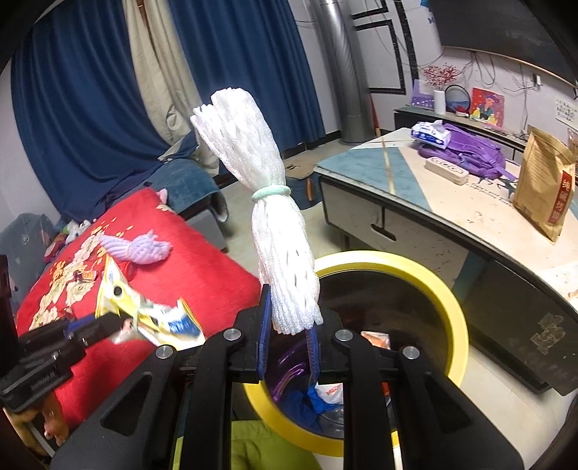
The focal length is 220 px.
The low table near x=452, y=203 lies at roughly 46.5 centimetres from the camera.
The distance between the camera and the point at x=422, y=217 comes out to 48.9 centimetres.
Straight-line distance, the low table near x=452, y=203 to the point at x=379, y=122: 205.1 centimetres.
